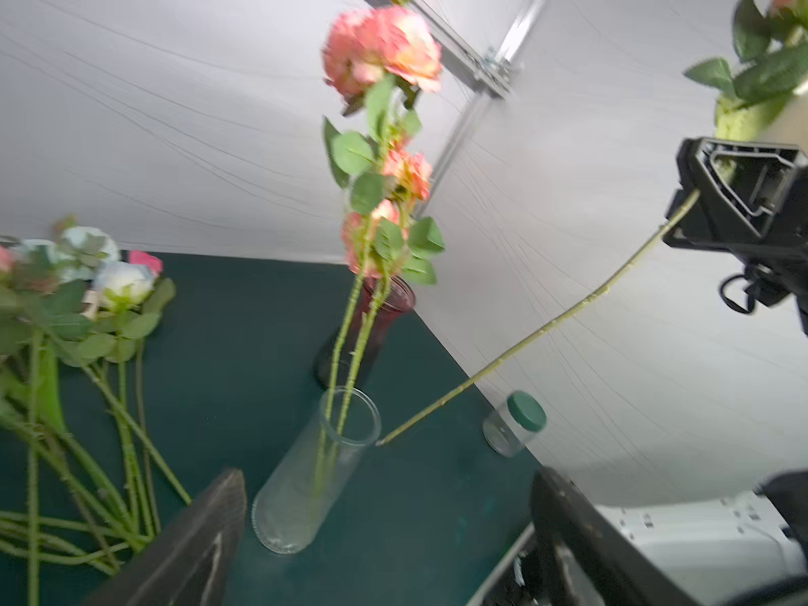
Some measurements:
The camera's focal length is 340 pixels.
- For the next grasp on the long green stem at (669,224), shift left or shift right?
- right
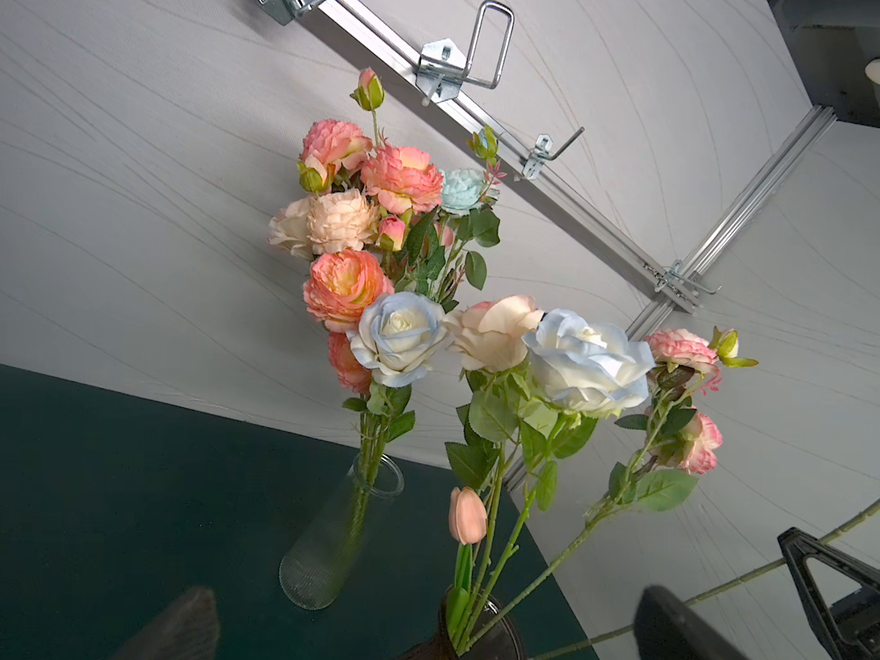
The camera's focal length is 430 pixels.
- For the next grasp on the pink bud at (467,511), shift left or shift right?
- right
